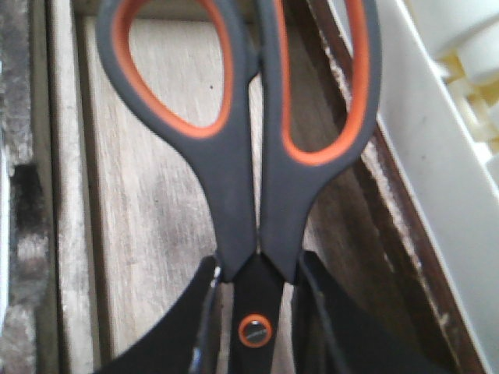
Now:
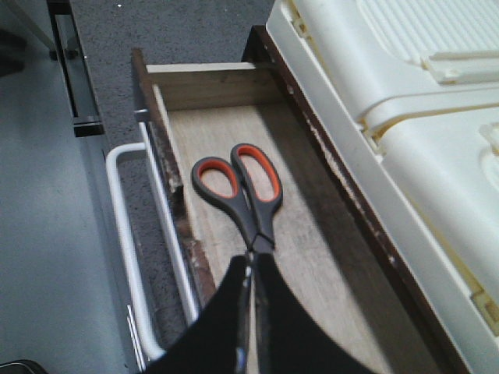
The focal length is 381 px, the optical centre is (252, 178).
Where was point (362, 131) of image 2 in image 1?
[446, 81]
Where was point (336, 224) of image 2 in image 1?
[348, 234]
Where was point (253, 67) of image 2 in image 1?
out of view
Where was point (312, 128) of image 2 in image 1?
[331, 66]
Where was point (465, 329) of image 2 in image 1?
out of view
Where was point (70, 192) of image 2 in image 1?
hidden
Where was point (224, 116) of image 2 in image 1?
[190, 36]
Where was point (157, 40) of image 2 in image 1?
out of view
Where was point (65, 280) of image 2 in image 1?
hidden
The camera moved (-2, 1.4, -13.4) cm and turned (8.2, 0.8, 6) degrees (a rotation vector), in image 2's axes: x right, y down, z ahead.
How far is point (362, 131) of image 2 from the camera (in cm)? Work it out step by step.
Match in image 1: (446, 81)
Lens distortion: small
With the camera's turn undone = (446, 81) rotated by (-8.2, -0.8, -6) degrees = (426, 119)
Parallax in x = 426 - 362 = 64 px
Pixels from centre = 426 - 252 = 174 px
Depth = (focal length * move right - pixels from centre * move ahead) / parallax = (381 * (-2) - 174 * (-13.4)) / 64 = (-762 - (-2331.6)) / 64 = 1569.6 / 64 = 24.5 cm
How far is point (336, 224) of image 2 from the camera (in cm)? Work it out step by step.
Match in image 1: (348, 234)
Lens distortion: small
With the camera's turn undone = (348, 234) rotated by (-8.2, -0.8, -6) degrees = (354, 280)
Parallax in y = 280 - 224 = 56 px
Pixels from centre = 280 - 178 = 102 px
Depth = (focal length * move down - pixels from centre * move ahead) / parallax = (381 * 1.4 - 102 * (-13.4)) / 56 = (533.4 - (-1366.8)) / 56 = 1900.2 / 56 = 33.9 cm
